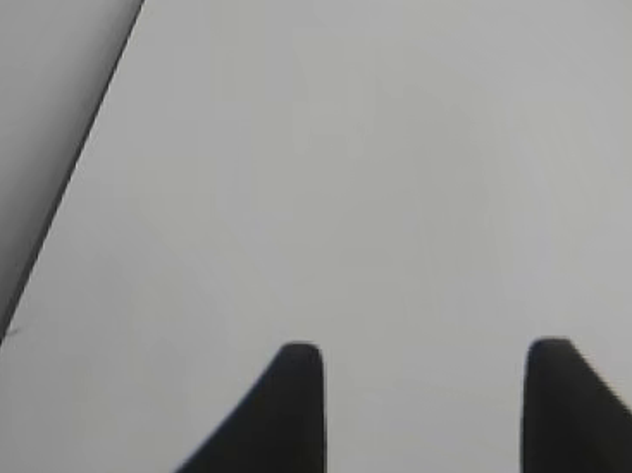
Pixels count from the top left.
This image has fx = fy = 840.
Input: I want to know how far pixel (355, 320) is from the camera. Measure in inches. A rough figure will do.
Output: 17
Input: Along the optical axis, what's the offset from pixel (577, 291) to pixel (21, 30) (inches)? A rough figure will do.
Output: 5
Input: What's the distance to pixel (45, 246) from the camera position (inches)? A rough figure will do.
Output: 20
